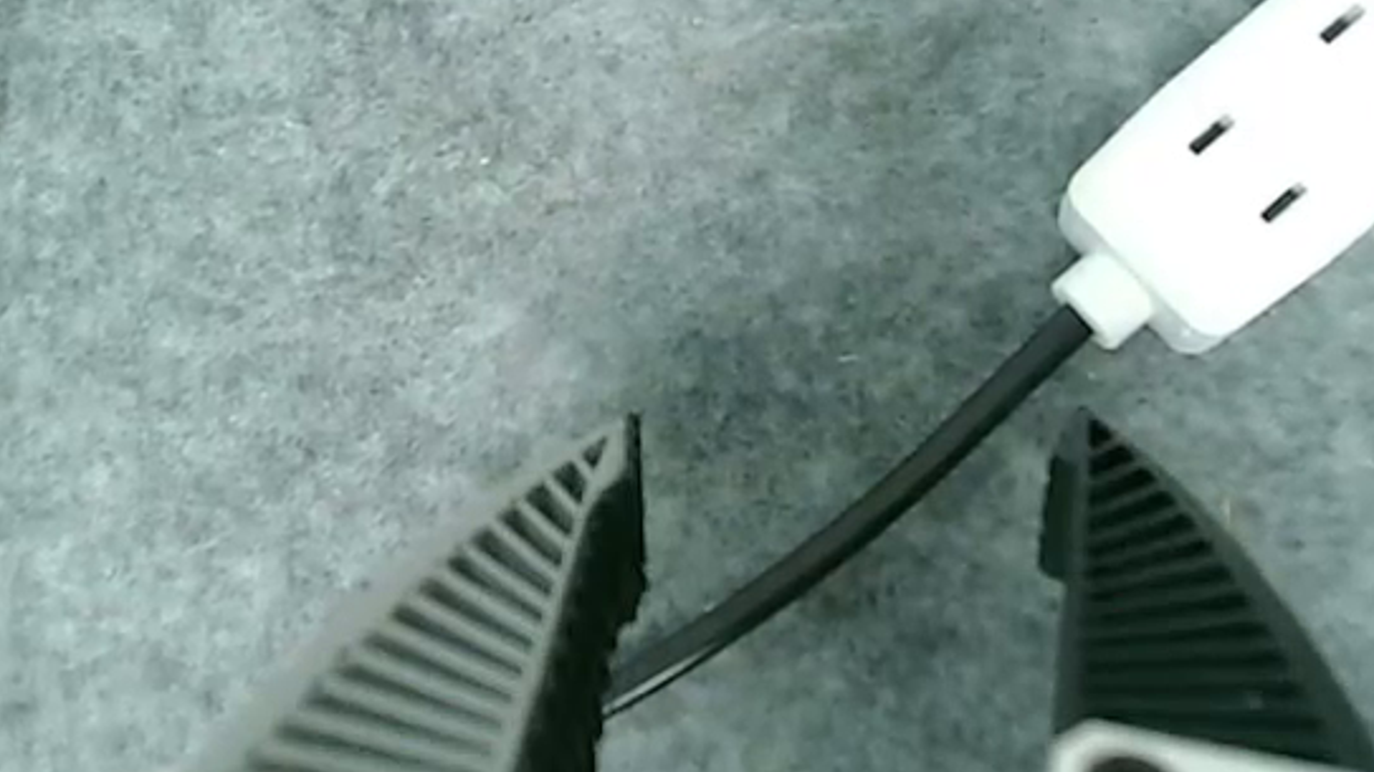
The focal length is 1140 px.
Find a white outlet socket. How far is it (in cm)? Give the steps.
Location: (1284, 148)
Opposite edges: (1198, 56), (1353, 239)
Apparent size = √((1353 - 1198)² + (239 - 56)²) = 240 px
True size ≈ 3.0 cm
Depth = focal length × true size / apparent size = 1140 × 3.0 / 240 = 14.2 cm
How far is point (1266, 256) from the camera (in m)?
0.142
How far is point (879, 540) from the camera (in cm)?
16.0
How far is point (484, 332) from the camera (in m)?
0.176
